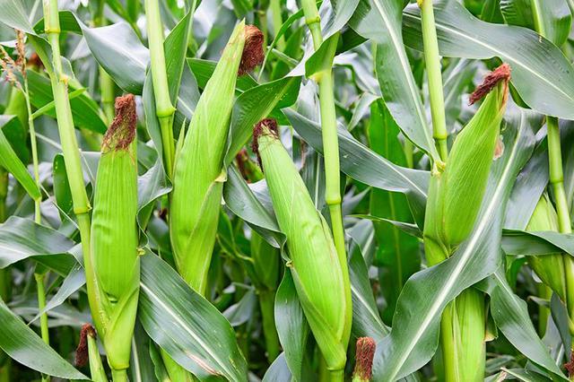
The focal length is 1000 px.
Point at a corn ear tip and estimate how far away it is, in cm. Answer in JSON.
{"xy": [122, 125], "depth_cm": 112.3}
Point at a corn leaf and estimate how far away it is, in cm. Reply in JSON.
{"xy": [367, 163], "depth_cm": 128.7}
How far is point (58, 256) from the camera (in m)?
1.269
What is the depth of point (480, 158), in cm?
113.5
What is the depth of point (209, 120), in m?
1.160
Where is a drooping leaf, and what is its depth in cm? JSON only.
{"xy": [453, 270], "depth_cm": 119.8}
